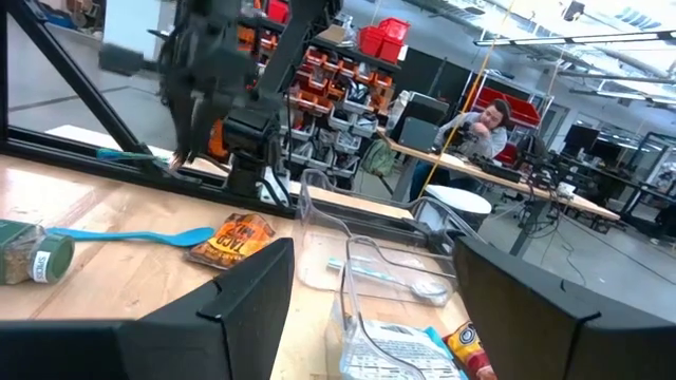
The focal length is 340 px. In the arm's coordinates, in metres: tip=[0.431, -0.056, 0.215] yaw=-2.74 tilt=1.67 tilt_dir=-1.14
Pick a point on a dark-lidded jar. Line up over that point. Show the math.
Dark-lidded jar: pixel (36, 252)
Where the gripper would land: below the picture
Error right in the picture ≈ -0.239 m
Error up in the picture ≈ 0.168 m
Picture right, in the arm's axes = (cos(yaw), sin(yaw)) = (cos(-2.74), sin(-2.74)) = (-0.920, -0.391)
Picture up, in the arm's axes = (-sin(yaw), cos(yaw)) = (0.391, -0.920)
Move = error right × picture right + error up × picture up = -0.239 × (-0.920, -0.391) + 0.168 × (0.391, -0.920) = (0.286, -0.061) m
Goal = tip + move = (0.431, -0.056) + (0.286, -0.061) = (0.717, -0.117) m
Length of the move = √(0.286² + (-0.061)²) = 0.292 m
Lined up to begin with (within 0.02 m)? 0.292 ≥ 0.02, so no
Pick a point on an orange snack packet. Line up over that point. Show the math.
Orange snack packet: pixel (245, 233)
Where the gripper would land: below the picture
Error right in the picture ≈ -0.096 m
Error up in the picture ≈ 0.332 m
Picture right, in the arm's axes = (cos(yaw), sin(yaw)) = (cos(-2.74), sin(-2.74)) = (-0.920, -0.391)
Picture up, in the arm's axes = (-sin(yaw), cos(yaw)) = (0.391, -0.920)
Move = error right × picture right + error up × picture up = -0.096 × (-0.920, -0.391) + 0.332 × (0.391, -0.920) = (0.218, -0.268) m
Goal = tip + move = (0.431, -0.056) + (0.218, -0.268) = (0.649, -0.324) m
Length of the move = √(0.218² + (-0.268)²) = 0.345 m
Lined up to begin with (within 0.02 m)? 0.345 ≥ 0.02, so no
